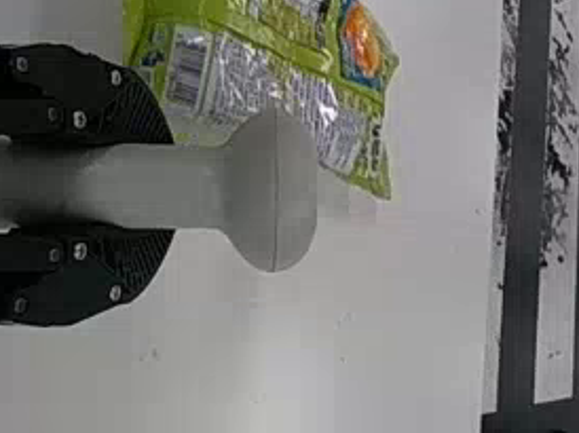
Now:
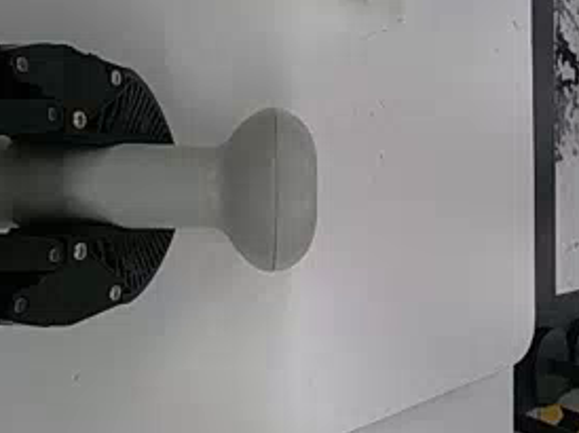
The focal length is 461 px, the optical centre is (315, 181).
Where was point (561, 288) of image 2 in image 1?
[540, 397]
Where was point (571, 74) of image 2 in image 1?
[560, 184]
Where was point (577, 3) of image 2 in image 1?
[569, 119]
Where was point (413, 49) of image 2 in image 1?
[383, 246]
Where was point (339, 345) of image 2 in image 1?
out of view
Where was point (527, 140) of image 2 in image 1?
[481, 310]
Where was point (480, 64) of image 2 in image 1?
[442, 250]
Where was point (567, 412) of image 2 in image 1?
out of view
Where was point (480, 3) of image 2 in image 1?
[447, 198]
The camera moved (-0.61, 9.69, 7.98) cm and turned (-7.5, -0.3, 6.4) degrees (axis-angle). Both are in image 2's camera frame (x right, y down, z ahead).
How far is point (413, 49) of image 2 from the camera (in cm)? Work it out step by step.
Same point in image 1: (383, 246)
Lens distortion: small
Without the rotation = (383, 246) rotated by (7.5, 0.3, -6.4) degrees = (388, 177)
Parallax in y = 177 - 49 = 128 px
Pixels from centre = 177 - 181 = -4 px
Depth = (focal length * move down - pixels from centre * move ahead) / parallax = (461 * 9.69 - (-4) * 7.98) / 128 = (4467.09 - (-31.92)) / 128 = 4499.01 / 128 = 35.1 cm
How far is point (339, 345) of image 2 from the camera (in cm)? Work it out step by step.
Same point in image 1: out of view, so can't triangulate
Depth ~ 30.1 cm
